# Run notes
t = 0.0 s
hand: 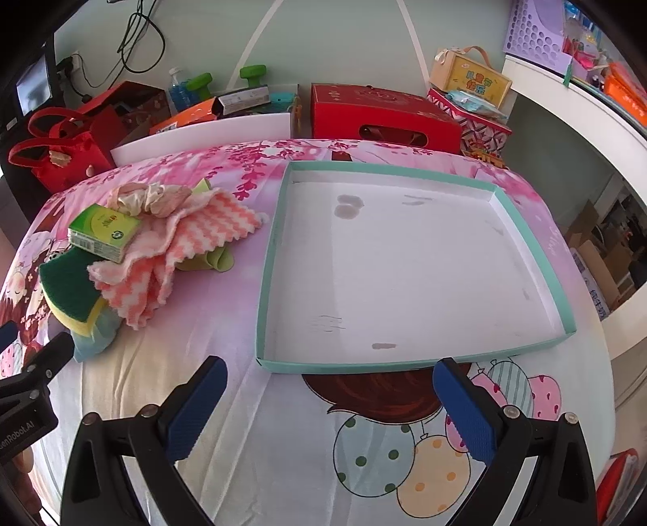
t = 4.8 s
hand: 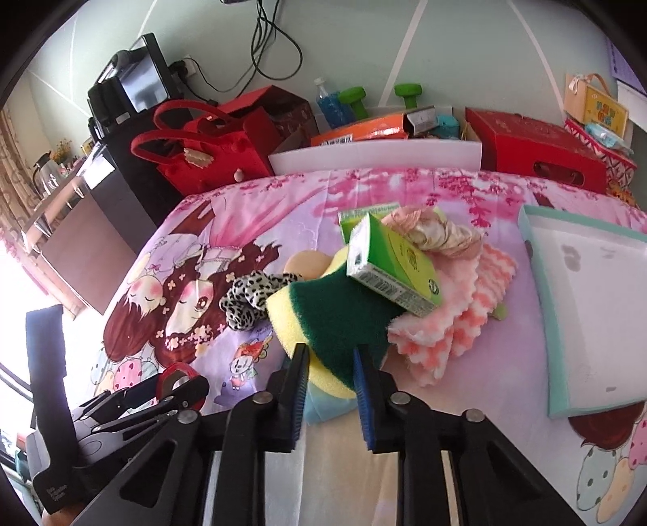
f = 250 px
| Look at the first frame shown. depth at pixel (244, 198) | 26.9cm |
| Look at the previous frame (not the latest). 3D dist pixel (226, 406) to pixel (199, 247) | 12.7cm |
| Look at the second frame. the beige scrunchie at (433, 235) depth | 16.1cm |
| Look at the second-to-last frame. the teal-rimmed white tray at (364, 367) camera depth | 14.5cm |
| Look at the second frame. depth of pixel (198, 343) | 23.7cm |
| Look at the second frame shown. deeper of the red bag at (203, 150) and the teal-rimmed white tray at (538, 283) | The red bag |
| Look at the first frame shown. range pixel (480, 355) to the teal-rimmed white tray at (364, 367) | 9.1cm |
